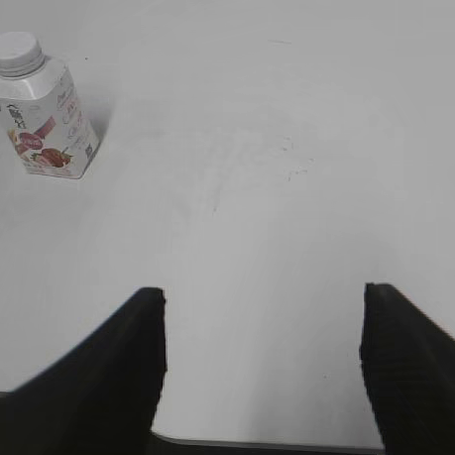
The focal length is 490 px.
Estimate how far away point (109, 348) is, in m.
0.088
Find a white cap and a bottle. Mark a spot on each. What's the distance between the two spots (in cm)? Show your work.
White cap: pixel (15, 55), depth ~ 37.2 cm
Bottle: pixel (28, 91), depth ~ 38.6 cm
Gap across the image ~ 2.4 cm
Depth gap = 38.6 - 37.2 = 1.4 cm
Total distance = sqrt(gap across the image**2 + depth gap**2) = sqrt(2.4**2 + 1.4**2) = 2.8 cm
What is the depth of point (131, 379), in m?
0.093
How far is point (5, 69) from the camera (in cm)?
37.6
